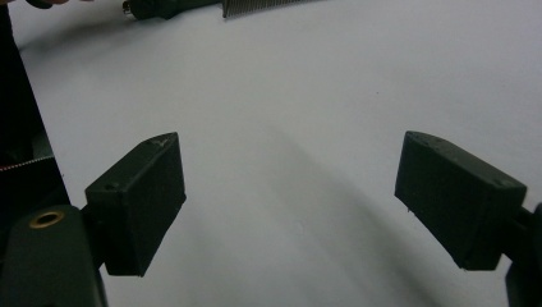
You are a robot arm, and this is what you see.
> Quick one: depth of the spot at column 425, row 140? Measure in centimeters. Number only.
8.8
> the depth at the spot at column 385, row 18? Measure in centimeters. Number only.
18.7
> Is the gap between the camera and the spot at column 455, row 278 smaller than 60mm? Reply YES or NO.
NO.
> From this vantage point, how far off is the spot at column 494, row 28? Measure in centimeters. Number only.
15.8
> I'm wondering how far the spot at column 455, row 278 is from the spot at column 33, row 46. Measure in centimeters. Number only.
45.5
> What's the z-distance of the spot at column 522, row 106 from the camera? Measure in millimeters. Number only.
131
